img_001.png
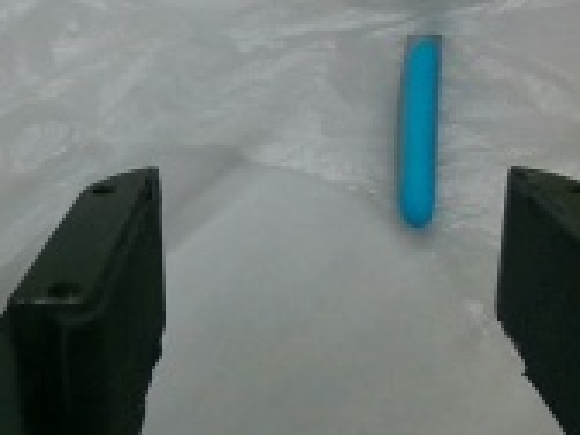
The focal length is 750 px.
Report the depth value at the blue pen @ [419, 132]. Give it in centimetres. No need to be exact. 18 cm
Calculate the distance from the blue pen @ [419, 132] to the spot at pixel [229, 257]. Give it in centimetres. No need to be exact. 5 cm
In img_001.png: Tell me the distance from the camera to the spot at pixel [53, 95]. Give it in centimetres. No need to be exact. 20 cm
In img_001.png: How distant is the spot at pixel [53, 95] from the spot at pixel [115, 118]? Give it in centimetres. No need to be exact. 2 cm
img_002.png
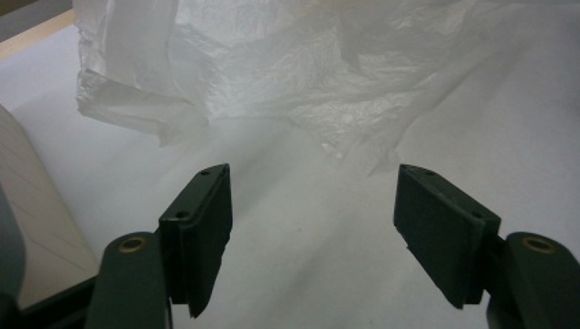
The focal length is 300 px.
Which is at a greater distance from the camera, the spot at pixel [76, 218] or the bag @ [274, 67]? The bag @ [274, 67]
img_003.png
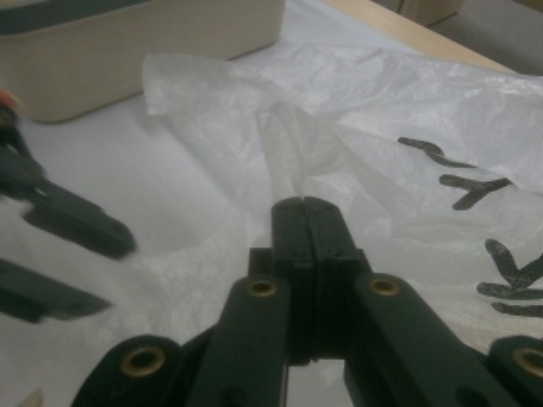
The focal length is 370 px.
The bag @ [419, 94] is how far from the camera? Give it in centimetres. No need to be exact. 31 cm
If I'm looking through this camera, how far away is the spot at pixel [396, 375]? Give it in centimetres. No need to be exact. 5 cm
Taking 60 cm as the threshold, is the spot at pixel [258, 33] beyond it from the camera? Nope
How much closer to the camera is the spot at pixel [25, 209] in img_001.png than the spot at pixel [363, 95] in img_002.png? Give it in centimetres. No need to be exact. 4 cm
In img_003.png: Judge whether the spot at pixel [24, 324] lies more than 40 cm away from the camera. Nope
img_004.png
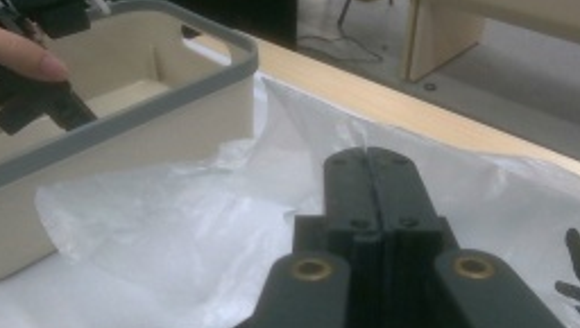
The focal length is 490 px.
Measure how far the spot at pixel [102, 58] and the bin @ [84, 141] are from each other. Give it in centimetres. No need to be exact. 22 cm
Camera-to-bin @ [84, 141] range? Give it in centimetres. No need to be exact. 32 cm
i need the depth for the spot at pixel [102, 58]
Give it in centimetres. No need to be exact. 50 cm
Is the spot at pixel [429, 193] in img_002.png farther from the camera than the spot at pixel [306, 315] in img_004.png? Yep
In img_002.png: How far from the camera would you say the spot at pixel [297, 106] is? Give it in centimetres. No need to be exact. 22 cm
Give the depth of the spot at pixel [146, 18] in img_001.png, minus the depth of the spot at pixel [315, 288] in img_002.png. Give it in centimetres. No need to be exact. 5 cm
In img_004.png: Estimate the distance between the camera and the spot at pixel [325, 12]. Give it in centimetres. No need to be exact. 247 cm
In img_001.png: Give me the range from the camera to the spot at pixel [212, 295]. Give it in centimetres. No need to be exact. 17 cm
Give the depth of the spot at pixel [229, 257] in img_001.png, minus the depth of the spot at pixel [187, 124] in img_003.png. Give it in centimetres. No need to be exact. -11 cm
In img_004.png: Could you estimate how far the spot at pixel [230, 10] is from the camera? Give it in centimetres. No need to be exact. 147 cm
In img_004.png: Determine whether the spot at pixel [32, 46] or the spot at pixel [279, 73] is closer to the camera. The spot at pixel [32, 46]
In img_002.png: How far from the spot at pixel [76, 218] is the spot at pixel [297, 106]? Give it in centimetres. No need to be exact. 16 cm
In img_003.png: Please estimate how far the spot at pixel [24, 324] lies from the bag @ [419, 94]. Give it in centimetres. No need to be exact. 32 cm
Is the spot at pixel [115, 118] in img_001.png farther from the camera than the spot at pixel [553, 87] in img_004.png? Nope
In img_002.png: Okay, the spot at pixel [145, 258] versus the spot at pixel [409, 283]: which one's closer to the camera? The spot at pixel [145, 258]
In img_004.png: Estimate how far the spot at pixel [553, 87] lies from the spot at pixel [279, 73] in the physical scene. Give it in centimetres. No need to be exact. 170 cm
